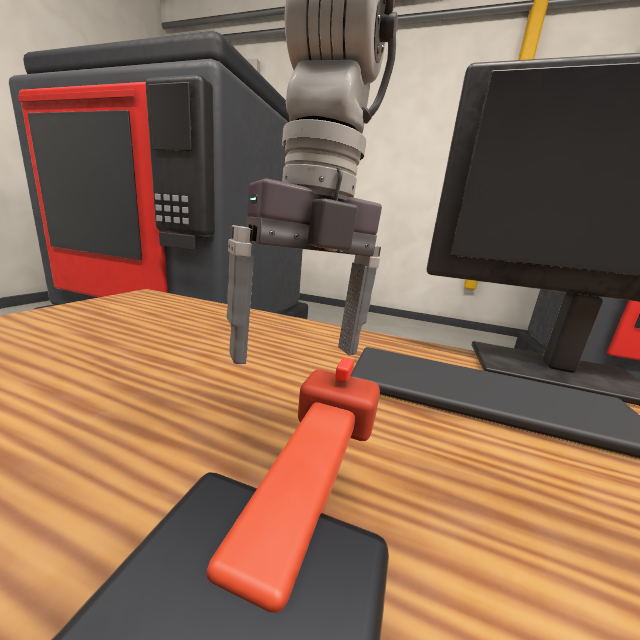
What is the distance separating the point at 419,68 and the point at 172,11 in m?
3.443

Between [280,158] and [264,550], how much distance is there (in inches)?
85.45

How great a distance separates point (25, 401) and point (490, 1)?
466.1 cm

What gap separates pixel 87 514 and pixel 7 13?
4613mm

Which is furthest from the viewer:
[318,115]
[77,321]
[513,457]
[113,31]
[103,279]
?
[113,31]

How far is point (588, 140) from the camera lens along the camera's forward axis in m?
0.497

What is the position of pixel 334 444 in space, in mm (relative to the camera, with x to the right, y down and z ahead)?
(10, 90, 211)

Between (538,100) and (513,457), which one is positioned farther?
(538,100)

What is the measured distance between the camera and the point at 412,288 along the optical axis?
386.9cm

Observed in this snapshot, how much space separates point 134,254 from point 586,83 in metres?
1.862

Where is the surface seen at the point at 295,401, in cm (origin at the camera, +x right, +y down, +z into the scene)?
(-3.8, 12.6, 45.3)

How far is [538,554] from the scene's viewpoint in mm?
260

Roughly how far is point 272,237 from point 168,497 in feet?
0.863

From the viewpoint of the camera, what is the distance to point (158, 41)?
4.619ft

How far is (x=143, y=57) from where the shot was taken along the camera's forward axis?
4.757 feet

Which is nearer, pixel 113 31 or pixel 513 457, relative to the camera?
pixel 513 457

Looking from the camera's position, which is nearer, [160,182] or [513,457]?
[513,457]

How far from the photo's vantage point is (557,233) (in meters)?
0.542

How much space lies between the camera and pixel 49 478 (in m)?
0.288

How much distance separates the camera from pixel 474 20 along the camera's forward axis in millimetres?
3004

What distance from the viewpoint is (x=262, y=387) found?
1.586ft

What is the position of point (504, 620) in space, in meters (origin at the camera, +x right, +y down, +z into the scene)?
(0.134, 0.218, 0.212)

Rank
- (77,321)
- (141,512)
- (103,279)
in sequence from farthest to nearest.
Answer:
(103,279), (77,321), (141,512)
